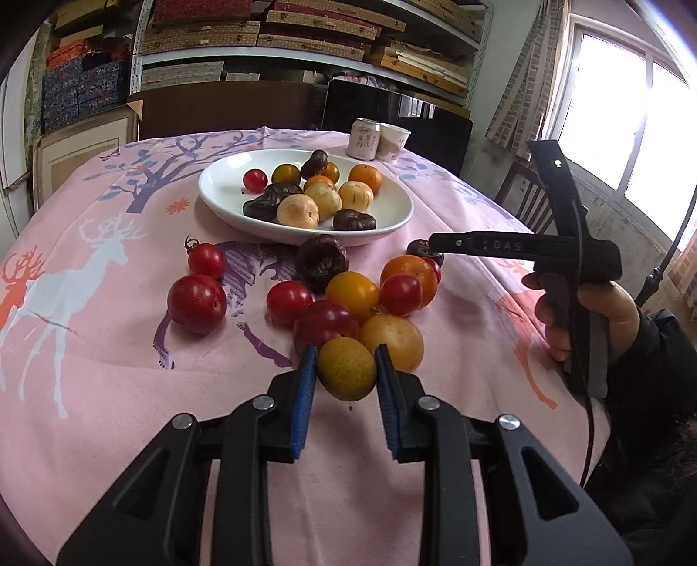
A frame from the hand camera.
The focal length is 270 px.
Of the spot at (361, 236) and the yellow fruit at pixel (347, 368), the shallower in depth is the yellow fruit at pixel (347, 368).
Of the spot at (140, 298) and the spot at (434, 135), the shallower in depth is the spot at (140, 298).
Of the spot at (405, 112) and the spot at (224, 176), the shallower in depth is the spot at (224, 176).
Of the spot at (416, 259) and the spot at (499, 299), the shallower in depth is the spot at (416, 259).
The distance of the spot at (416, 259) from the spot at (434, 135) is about 149 centimetres.
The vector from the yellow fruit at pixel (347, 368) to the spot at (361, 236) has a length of 14 centimetres.
